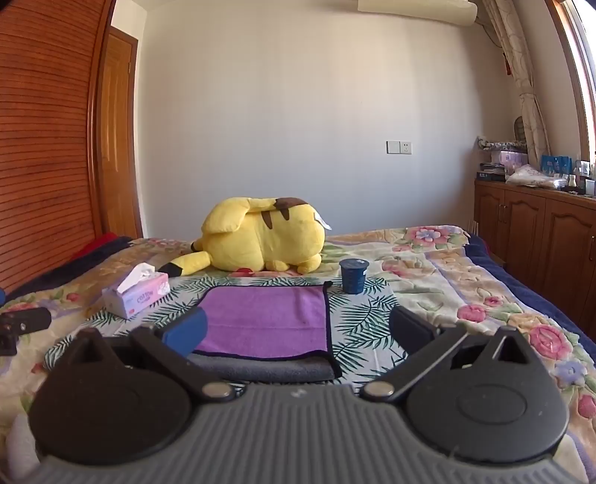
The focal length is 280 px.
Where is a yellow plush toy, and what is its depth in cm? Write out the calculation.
Position in the image: (276, 234)
Opposite edges: (243, 197), (245, 267)
Apparent span = sqrt((245 - 243)^2 + (267 - 197)^2) = 70 px
Real span ≈ 20.3 cm
Depth = focal length * real span / apparent span = 280 * 20.3 / 70 = 81.2 cm
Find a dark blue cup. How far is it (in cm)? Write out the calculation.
Position in the image: (352, 267)
Opposite edges: (354, 258), (354, 293)
Apparent span = 293 - 258 = 35 px
Real span ≈ 7.7 cm
Depth = focal length * real span / apparent span = 280 * 7.7 / 35 = 61.6 cm
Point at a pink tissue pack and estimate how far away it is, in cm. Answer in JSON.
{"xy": [129, 303], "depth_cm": 47.0}
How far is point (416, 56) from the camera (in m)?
1.376
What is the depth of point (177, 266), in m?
0.699
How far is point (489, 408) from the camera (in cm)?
4.3
